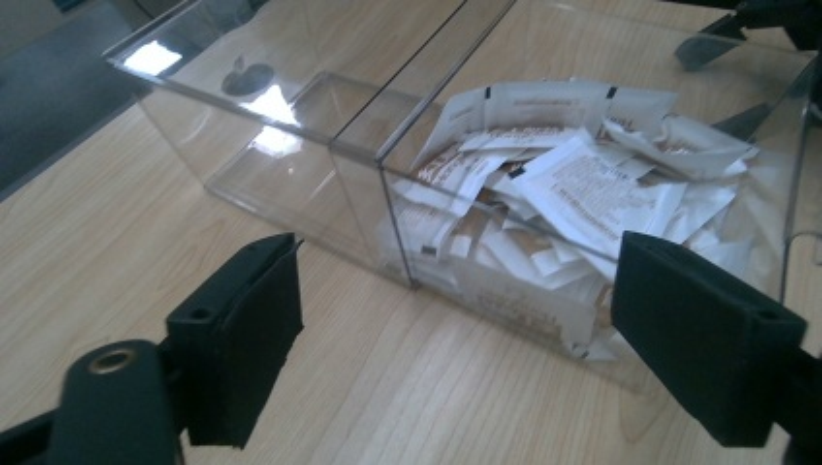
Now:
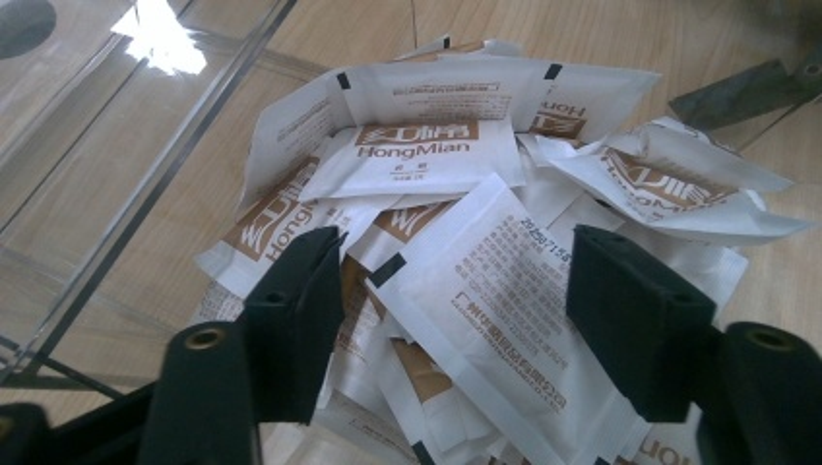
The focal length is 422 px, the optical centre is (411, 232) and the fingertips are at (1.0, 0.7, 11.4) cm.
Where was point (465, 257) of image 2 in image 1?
[558, 171]
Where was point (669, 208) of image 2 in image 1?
[683, 160]
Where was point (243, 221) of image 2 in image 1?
[419, 168]
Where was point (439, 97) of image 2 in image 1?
[540, 109]
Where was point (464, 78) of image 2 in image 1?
[557, 95]
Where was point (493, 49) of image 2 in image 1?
[575, 82]
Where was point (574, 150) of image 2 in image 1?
[626, 132]
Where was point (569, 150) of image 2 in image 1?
[621, 128]
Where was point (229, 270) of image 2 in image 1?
[410, 190]
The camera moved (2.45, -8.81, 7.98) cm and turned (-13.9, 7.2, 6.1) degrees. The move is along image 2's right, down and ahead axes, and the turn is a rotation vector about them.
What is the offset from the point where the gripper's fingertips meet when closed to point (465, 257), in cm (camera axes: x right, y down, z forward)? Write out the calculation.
Same point in image 1: (558, 171)
Lens distortion: small
Without the rotation = (558, 171) rotated by (13.9, -7.2, -6.1) degrees = (496, 51)
Disparity in y = 51 - 257 = -206 px
Pixels from centre = 51 - 232 = -181 px
Depth = (focal length * move down - pixels from centre * move ahead) / disparity = (422 * (-8.81) - (-181) * 7.98) / (-206) = (-3717.82 - (-1444.38)) / (-206) = -2273.44 / (-206) = 11.0 cm
Right of the camera = (x - centre x) * depth / focal length = (465 - 411) * 11.0 / 422 = 1.4 cm
Down from the camera = (y - centre y) * depth / focal length = (257 - 232) * 11.0 / 422 = 0.7 cm
Offset = (right, down, depth) - fingertips = (1.4, 0.7, 11.0) - (1.0, 0.7, 11.4) = (0.4, 0.0, -0.4) cm
Between the fingers? yes
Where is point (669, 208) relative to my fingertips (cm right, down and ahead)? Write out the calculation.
Same point in image 1: (683, 160)
Lens distortion: small
Without the rotation = (683, 160) rotated by (13.9, -7.2, -6.1) degrees = (617, 30)
Disparity in y = 30 - 208 = -178 px
Pixels from centre = 30 - 232 = -202 px
Depth = (focal length * move down - pixels from centre * move ahead) / disparity = (422 * (-8.81) - (-202) * 7.98) / (-178) = (-3717.82 - (-1611.96)) / (-178) = -2105.86 / (-178) = 11.8 cm
Right of the camera = (x - centre x) * depth / focal length = (669 - 411) * 11.8 / 422 = 7.2 cm
Down from the camera = (y - centre y) * depth / focal length = (208 - 232) * 11.8 / 422 = -0.7 cm
Offset = (right, down, depth) - fingertips = (7.2, -0.7, 11.8) - (1.0, 0.7, 11.4) = (6.2, -1.4, 0.4) cm
Between the fingers? no
